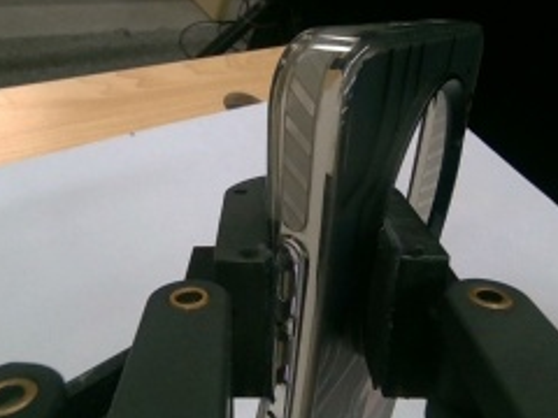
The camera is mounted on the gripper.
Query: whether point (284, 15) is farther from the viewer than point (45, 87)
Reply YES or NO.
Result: YES
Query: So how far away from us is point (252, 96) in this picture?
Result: approximately 0.55 meters
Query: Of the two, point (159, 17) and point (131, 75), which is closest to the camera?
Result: point (131, 75)
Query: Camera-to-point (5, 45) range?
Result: approximately 1.47 meters
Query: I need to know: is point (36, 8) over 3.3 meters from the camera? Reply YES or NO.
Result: NO
